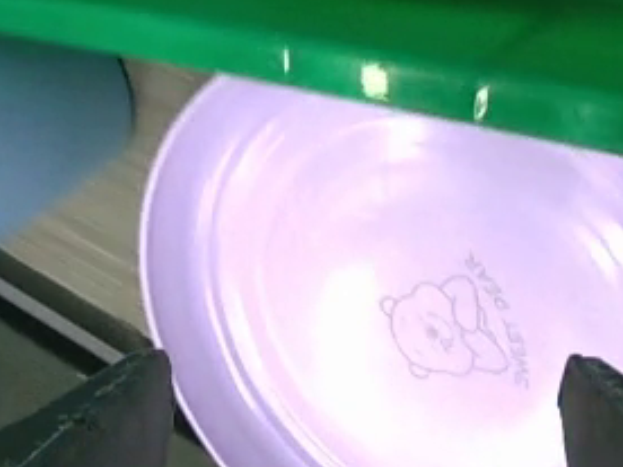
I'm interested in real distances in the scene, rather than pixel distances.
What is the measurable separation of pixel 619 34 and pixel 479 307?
0.334ft

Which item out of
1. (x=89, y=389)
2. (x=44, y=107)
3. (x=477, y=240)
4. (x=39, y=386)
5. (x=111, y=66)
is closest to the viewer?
(x=89, y=389)

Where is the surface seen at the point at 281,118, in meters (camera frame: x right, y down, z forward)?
(-0.008, -0.033, 0.255)

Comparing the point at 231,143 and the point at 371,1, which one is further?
the point at 231,143

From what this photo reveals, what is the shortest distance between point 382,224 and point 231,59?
87 mm

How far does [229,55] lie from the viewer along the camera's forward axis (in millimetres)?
193

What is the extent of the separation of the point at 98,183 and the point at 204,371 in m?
0.08

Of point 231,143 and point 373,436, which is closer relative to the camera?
point 231,143

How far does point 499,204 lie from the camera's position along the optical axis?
0.24 meters

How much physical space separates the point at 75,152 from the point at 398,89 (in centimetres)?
14.7

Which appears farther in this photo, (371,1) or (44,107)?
(44,107)

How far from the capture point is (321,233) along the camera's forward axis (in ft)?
0.90

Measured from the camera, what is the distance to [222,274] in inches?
11.64

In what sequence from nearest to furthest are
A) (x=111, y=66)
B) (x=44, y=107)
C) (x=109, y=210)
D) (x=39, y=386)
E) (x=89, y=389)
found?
(x=89, y=389) → (x=44, y=107) → (x=111, y=66) → (x=109, y=210) → (x=39, y=386)

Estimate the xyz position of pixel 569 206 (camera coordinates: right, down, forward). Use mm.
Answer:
(67, -7, 225)

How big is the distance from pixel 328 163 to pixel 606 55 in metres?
0.11

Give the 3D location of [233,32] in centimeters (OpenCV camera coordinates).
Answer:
(-1.6, -4.2, 19.0)

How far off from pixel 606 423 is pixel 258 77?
10.7 cm

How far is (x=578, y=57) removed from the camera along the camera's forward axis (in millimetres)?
167

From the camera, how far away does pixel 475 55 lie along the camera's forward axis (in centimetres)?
16.9

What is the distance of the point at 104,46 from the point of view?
0.21 meters

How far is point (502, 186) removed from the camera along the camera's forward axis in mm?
236

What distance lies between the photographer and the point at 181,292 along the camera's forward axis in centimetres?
29.7
